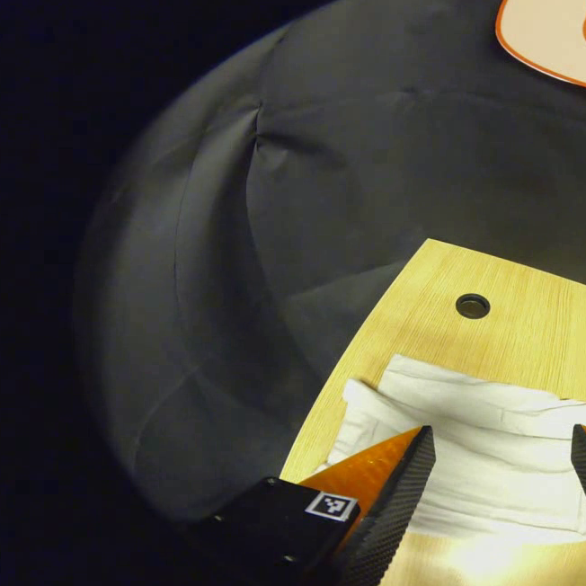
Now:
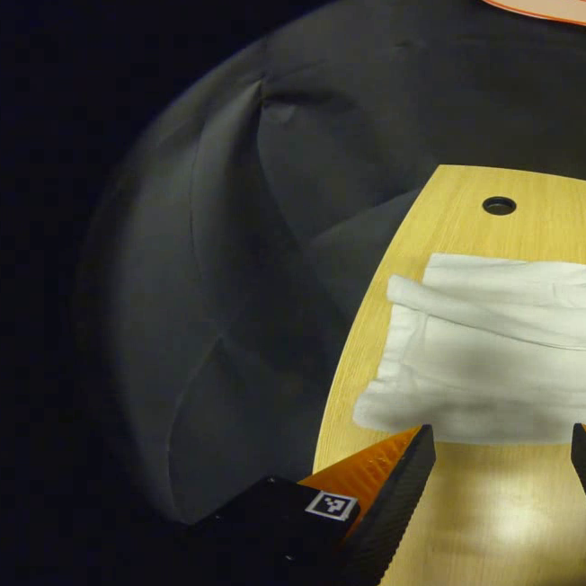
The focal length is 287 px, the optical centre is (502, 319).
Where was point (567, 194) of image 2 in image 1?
[547, 295]
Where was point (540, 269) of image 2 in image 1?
[494, 390]
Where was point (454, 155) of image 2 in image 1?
[443, 230]
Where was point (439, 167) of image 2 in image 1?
[427, 242]
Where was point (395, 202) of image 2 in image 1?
[376, 273]
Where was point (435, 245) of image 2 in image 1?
[401, 340]
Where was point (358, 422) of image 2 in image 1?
hidden
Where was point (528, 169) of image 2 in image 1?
[514, 259]
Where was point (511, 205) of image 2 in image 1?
[485, 306]
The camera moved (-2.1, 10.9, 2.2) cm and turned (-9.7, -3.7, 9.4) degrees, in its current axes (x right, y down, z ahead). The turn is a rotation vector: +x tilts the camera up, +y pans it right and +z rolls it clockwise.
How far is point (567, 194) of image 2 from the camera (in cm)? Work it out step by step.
In image 1: (547, 295)
Lens distortion: too large to triangulate
Depth ~ 47.0 cm
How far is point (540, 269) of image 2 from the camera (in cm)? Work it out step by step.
In image 1: (494, 390)
Lens distortion: too large to triangulate
Depth ~ 34.2 cm
